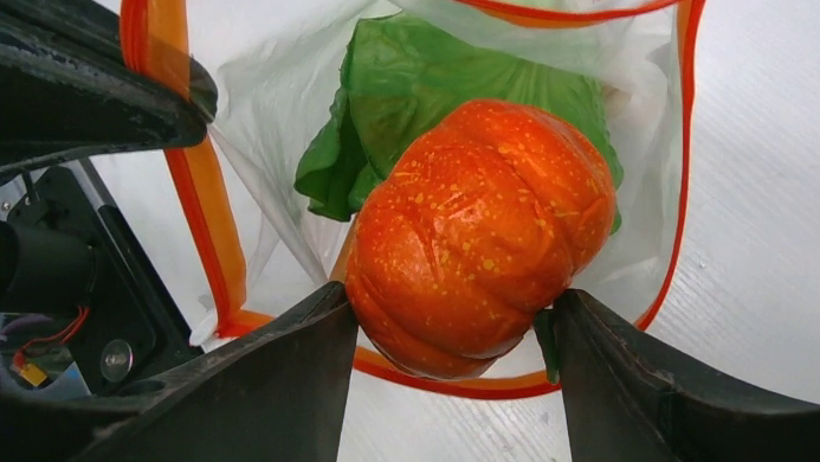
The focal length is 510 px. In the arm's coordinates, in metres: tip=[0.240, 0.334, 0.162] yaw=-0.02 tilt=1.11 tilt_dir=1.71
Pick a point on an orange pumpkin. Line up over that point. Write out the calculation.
Orange pumpkin: at (484, 222)
Going straight down, the gripper lands at: (456, 297)
Gap right in the picture ≈ 0.019 m
Gap up in the picture ≈ 0.012 m
Picture right, in the arm's axes = (cos(yaw), sin(yaw)) = (cos(-0.02), sin(-0.02)) = (1.000, -0.020)
Picture up, in the arm's axes = (-sin(yaw), cos(yaw)) = (0.020, 1.000)
Move = gap right × picture right + gap up × picture up = 0.019 × (1.000, -0.020) + 0.012 × (0.020, 1.000) = (0.019, 0.012) m
Goal = tip + move = (0.240, 0.334) + (0.019, 0.012) = (0.259, 0.346) m
Distance to move = √(0.019² + 0.012²) = 0.022 m
Lined up before moving (within 0.02 m)? 0.022 ≥ 0.02, so no
